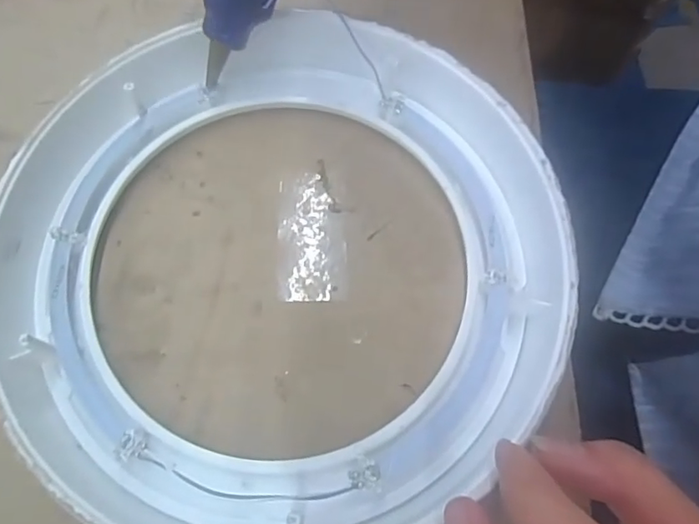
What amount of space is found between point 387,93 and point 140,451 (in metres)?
0.18

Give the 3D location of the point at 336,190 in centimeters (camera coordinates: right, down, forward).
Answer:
(-0.6, -3.2, 25.0)

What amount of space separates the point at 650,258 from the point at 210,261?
27.0 centimetres

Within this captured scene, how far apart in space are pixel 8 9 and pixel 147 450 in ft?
0.80

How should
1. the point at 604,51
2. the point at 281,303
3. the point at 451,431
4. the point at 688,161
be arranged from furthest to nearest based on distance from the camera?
the point at 604,51, the point at 688,161, the point at 281,303, the point at 451,431

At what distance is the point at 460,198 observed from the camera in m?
0.24

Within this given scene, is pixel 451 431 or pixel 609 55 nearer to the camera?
pixel 451 431

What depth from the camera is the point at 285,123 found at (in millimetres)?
257

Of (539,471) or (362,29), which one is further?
(362,29)

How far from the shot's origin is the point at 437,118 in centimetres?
24.8

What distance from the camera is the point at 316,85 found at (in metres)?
0.25

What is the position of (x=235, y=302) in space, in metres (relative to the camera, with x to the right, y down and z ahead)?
(-0.048, 0.017, 0.229)

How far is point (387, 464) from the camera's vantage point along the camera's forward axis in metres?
0.20

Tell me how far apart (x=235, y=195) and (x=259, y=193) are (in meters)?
0.01

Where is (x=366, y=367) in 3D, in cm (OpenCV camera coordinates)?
(0.6, 4.2, 22.4)

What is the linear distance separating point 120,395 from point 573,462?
156mm

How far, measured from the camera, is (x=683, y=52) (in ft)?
3.89

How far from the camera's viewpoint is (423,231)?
243 millimetres

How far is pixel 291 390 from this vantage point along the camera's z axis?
21.8cm

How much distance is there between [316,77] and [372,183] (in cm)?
5.6

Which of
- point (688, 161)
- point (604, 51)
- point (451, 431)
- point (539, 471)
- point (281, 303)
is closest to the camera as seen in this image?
point (539, 471)

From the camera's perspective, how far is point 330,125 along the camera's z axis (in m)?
0.26

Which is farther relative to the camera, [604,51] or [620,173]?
[604,51]
